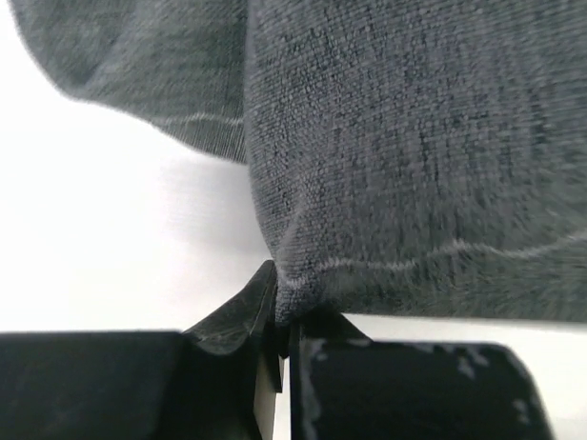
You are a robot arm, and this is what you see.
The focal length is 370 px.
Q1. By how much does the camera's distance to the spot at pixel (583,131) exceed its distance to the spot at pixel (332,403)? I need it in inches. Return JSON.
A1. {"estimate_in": 2.1}

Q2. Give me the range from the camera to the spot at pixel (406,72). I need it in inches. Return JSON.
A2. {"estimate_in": 3.4}

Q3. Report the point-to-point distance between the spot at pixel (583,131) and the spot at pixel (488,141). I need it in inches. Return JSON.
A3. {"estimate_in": 0.8}

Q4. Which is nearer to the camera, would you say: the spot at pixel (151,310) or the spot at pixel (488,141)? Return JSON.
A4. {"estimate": "spot at pixel (488,141)"}

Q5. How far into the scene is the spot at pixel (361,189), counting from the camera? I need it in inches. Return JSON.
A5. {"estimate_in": 3.7}

